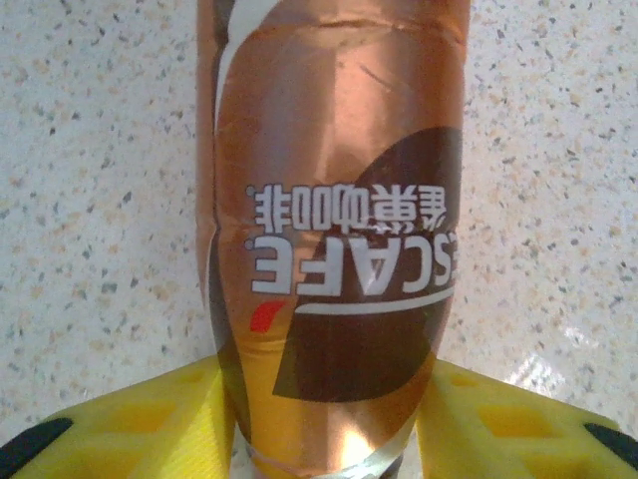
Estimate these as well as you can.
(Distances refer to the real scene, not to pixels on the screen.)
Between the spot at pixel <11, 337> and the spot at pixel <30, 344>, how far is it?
Just about 6 millimeters.
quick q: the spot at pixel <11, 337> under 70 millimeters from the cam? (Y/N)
N
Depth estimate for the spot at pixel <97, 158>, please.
121 millimeters from the camera.
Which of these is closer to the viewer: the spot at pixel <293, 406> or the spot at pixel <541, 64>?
The spot at pixel <293, 406>, it seems.
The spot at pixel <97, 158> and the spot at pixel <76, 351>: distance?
I get 60 millimeters.
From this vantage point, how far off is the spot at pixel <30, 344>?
Maybe 115 millimeters.
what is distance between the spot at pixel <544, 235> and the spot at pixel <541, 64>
It's about 57 millimeters.
